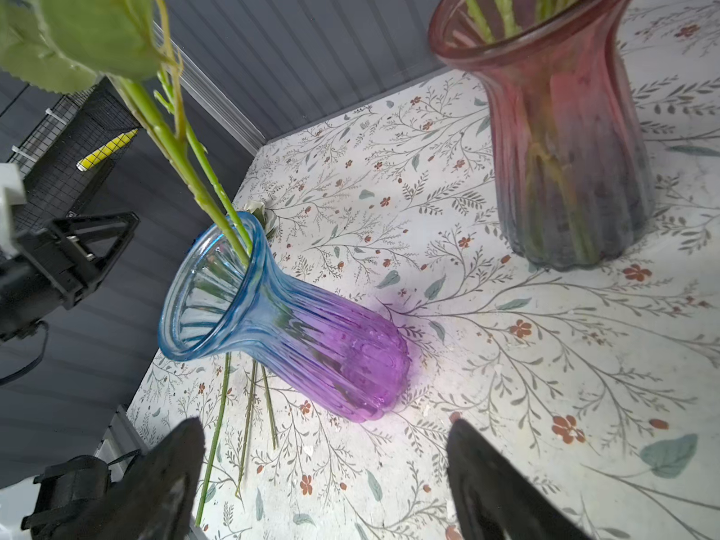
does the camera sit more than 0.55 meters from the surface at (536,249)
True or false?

false

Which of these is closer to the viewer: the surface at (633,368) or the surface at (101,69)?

the surface at (101,69)

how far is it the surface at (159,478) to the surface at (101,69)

approx. 0.098 meters

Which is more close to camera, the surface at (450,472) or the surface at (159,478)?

the surface at (159,478)

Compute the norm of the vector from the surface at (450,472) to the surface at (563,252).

approx. 0.221 meters

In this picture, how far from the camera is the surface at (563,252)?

approx. 0.260 meters

